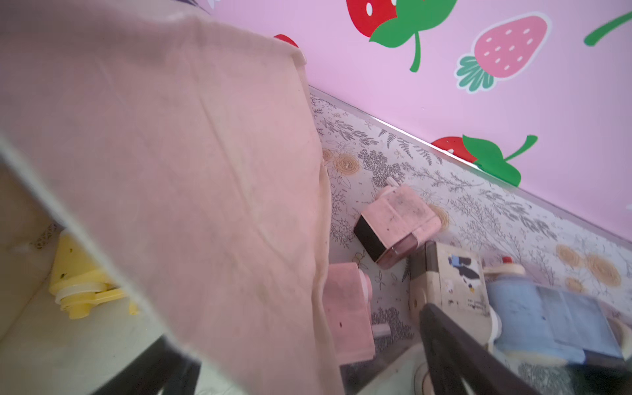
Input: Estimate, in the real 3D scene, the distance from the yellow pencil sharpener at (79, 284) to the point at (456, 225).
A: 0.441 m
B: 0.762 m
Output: A
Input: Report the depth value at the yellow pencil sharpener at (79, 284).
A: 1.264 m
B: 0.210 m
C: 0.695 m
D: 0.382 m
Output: B
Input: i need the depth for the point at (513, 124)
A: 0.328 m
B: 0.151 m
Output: A
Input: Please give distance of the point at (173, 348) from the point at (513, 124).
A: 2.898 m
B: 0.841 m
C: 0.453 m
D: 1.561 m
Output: C
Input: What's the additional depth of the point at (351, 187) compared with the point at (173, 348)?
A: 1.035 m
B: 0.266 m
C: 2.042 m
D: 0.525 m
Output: B
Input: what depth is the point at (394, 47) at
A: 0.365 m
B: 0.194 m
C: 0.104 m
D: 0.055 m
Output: A
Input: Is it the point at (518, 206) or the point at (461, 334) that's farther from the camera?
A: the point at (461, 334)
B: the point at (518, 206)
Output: B
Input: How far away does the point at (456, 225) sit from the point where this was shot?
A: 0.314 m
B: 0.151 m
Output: A
